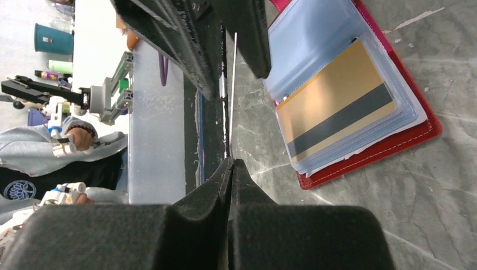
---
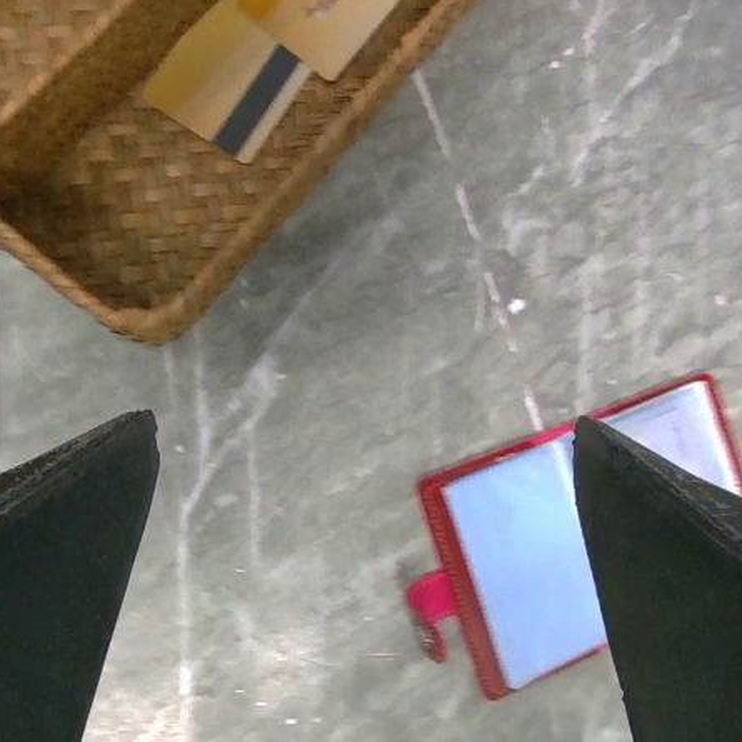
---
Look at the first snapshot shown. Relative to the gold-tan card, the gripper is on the left.
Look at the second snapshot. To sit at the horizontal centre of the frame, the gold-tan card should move right.
